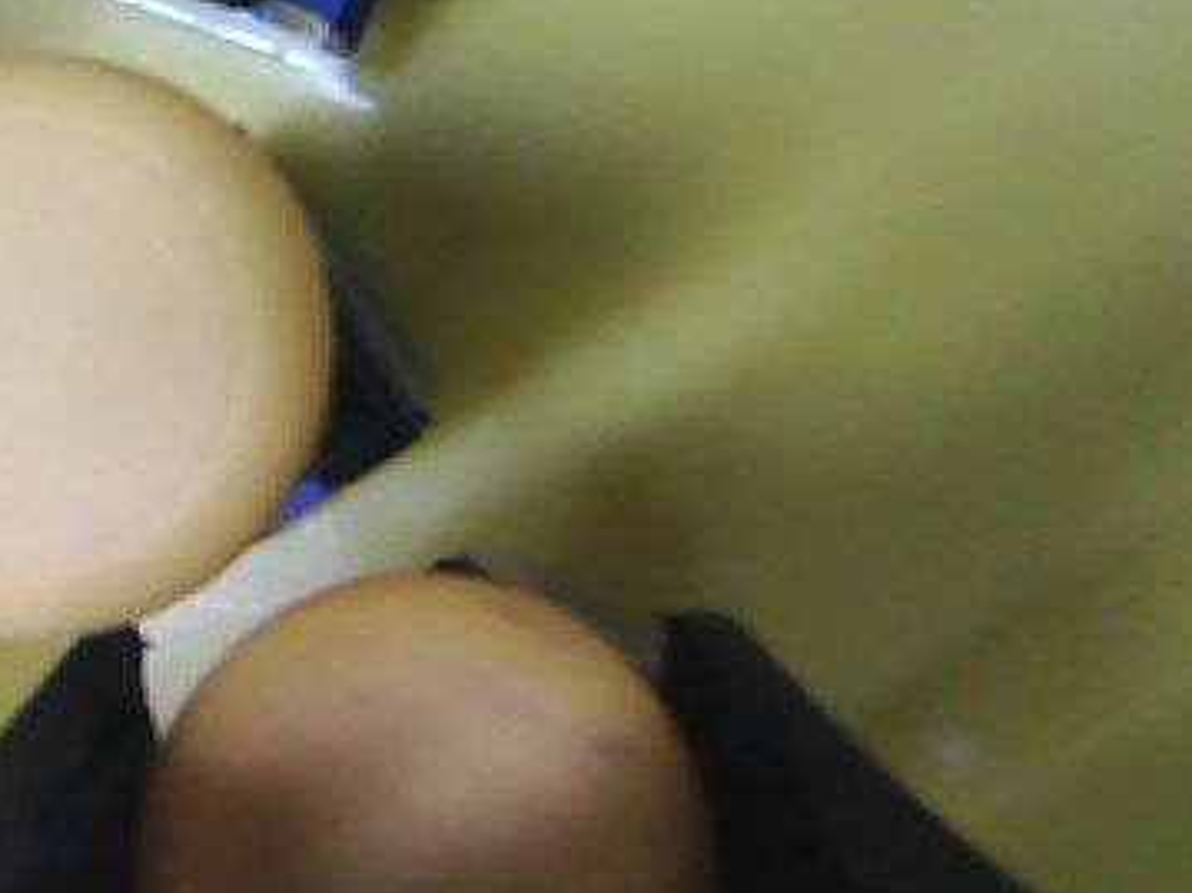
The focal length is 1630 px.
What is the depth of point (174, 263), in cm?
10.7
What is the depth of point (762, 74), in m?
0.180
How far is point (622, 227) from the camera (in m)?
0.181
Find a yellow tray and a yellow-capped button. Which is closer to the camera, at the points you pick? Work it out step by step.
Yellow tray: at (894, 177), depth ≈ 17.8 cm
Yellow-capped button: at (38, 323), depth ≈ 10.7 cm
Depths: 10.7 < 17.8
Closer to the camera: yellow-capped button
